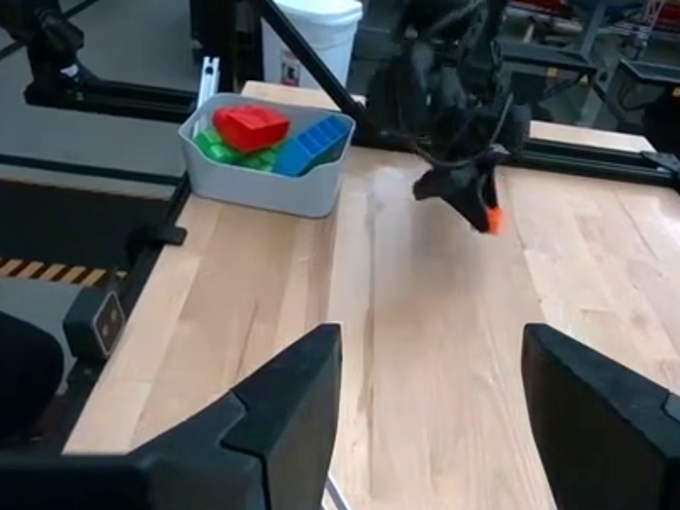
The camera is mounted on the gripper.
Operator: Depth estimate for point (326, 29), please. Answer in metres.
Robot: 2.226 metres
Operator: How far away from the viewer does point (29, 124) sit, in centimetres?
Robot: 246.3 centimetres
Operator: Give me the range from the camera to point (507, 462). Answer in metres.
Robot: 0.436 metres
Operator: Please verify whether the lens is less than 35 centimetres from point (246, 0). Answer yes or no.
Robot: No
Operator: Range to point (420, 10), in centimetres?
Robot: 53.6 centimetres
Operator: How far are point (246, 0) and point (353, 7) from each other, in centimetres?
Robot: 172.7 centimetres
